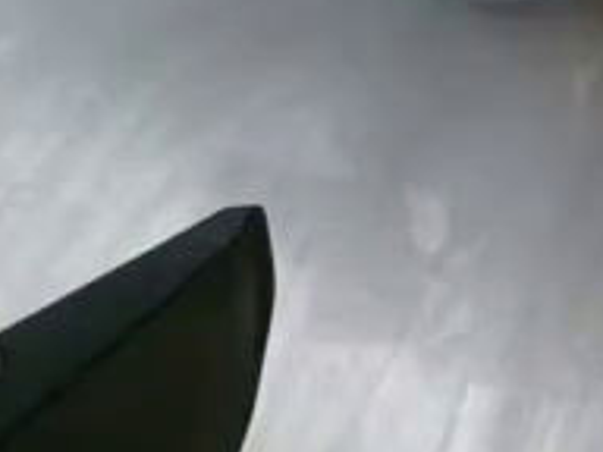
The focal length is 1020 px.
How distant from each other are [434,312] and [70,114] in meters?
0.10

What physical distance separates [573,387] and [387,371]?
1.86 inches

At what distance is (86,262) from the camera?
24.3 centimetres

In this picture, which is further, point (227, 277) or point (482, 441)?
point (482, 441)

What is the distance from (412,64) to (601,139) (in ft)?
0.18

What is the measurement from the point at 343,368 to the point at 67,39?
0.10m

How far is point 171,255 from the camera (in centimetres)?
9.7

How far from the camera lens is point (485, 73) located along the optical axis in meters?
0.27

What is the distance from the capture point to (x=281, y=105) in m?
0.26

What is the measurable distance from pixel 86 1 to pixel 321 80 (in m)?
0.06

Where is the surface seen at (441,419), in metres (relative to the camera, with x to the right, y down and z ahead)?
(0.034, 0.045, 0.247)

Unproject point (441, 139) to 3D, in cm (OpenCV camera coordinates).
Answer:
(3.6, -2.2, 26.3)

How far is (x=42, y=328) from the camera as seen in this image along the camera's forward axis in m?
0.08

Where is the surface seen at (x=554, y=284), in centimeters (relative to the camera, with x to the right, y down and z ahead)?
(6.5, 1.5, 25.9)

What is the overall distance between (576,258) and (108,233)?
11.4cm

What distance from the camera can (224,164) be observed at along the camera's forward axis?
0.25 m

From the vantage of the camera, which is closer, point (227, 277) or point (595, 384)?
point (227, 277)

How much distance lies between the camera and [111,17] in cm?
25.8

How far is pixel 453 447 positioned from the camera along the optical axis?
24.5cm

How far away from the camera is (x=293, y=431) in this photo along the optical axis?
9.50 inches
